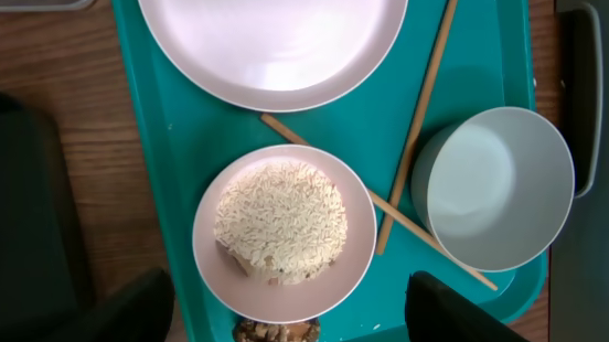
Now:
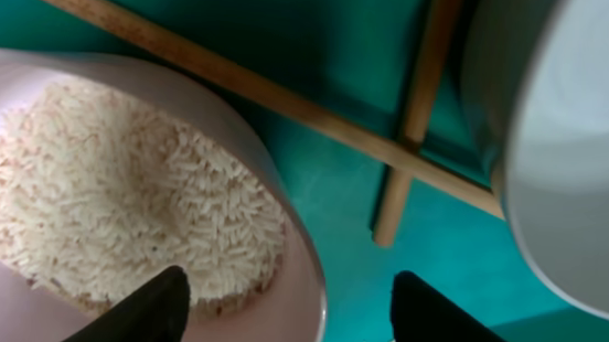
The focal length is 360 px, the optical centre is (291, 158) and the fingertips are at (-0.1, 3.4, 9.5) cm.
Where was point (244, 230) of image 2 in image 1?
[331, 230]
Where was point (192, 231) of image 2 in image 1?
[313, 227]
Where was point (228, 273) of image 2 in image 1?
[322, 249]
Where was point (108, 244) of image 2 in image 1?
[274, 230]
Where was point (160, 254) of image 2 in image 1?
[298, 236]
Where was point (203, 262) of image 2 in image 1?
[314, 242]
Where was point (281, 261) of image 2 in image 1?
[343, 247]
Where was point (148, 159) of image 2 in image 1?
[302, 195]
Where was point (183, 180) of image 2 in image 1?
[313, 205]
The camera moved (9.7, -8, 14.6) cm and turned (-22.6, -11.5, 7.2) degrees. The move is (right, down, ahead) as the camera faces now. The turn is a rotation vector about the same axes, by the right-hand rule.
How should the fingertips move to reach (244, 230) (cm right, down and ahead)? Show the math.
Same point in image 1: (331, 230)
Lens distortion: small
With the camera's turn undone = (331, 230) rotated by (22.6, 11.5, -7.2) degrees = (408, 75)
Disparity in x = 408 − 244 = 164 px
Pixels from centre = 408 − 291 = 117 px
Depth = (focal length × move right − pixels from centre × move ahead) / disparity = (360 × 9.7 − 117 × 14.6) / 164 = (3492 − 1708.2) / 164 = 1783.8 / 164 = 10.9 cm
Right of the camera = (x − centre x) × depth / focal length = (244 − 291) × 10.9 / 360 = -1.4 cm
Down from the camera = (y − centre y) × depth / focal length = (230 − 158) × 10.9 / 360 = 2.2 cm
Offset = (right, down, depth) − fingertips = (-1.4, 2.2, 10.9) − (-0.1, 3.4, 9.5) = (-1.3, -1.2, 1.4) cm
Is that point where the fingertips would close? no
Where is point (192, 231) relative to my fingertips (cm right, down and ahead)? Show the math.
Same point in image 1: (313, 227)
Lens distortion: small
With the camera's turn undone = (313, 227) rotated by (22.6, 11.5, -7.2) degrees = (388, 75)
Disparity in x = 388 − 192 = 196 px
Pixels from centre = 388 − 291 = 97 px
Depth = (focal length × move right − pixels from centre × move ahead) / disparity = (360 × 9.7 − 97 × 14.6) / 196 = (3492 − 1416.2) / 196 = 2075.8 / 196 = 10.6 cm
Right of the camera = (x − centre x) × depth / focal length = (192 − 291) × 10.6 / 360 = -2.9 cm
Down from the camera = (y − centre y) × depth / focal length = (231 − 158) × 10.6 / 360 = 2.1 cm
Offset = (right, down, depth) − fingertips = (-2.9, 2.1, 10.6) − (-0.1, 3.4, 9.5) = (-2.8, -1.3, 1.1) cm
Is that point where the fingertips would close? maybe
